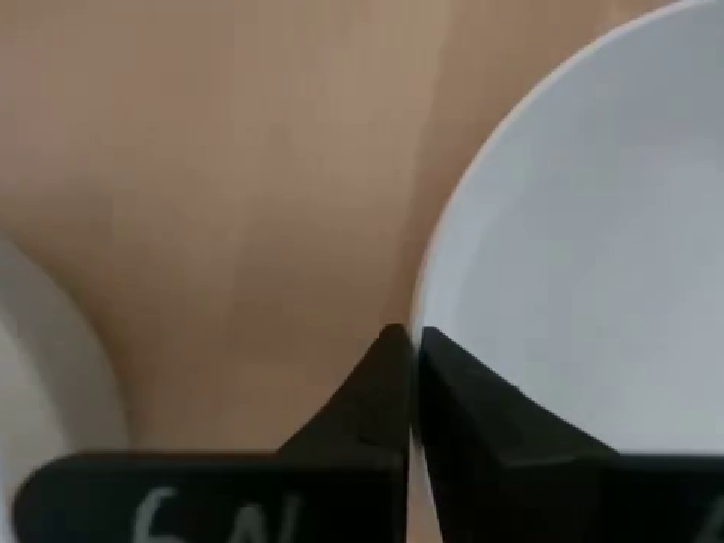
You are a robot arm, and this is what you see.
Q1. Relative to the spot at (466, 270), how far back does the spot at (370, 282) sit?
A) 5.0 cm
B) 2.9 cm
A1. B

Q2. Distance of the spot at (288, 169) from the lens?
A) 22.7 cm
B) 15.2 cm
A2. B

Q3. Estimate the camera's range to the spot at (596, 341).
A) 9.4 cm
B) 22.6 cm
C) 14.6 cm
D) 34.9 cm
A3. C

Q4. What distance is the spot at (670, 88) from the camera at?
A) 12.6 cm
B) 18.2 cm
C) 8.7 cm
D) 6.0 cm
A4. A

